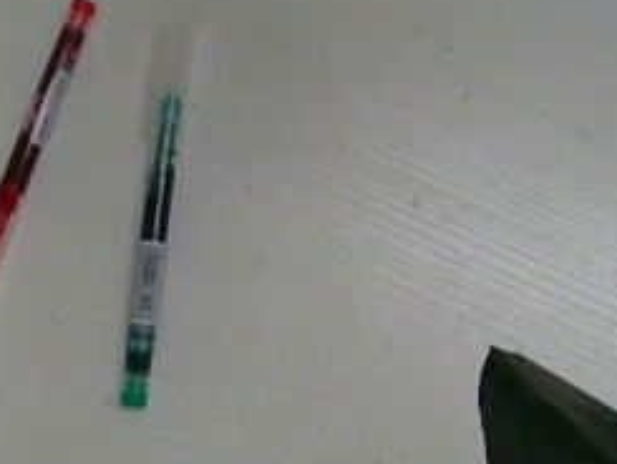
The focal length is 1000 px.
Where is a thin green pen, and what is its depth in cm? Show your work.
Position in the image: (172, 49)
Opposite edges: (127, 407), (176, 29)
Apparent span = √((176 − 127)² + (407 − 29)²) = 381 px
Physical span ≈ 13.9 cm
Depth = focal length × physical span ÷ apparent span = 1000 × 13.9 ÷ 381 = 36.5 cm
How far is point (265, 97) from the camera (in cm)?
36.6
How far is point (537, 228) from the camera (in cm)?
35.5
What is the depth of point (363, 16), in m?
0.369
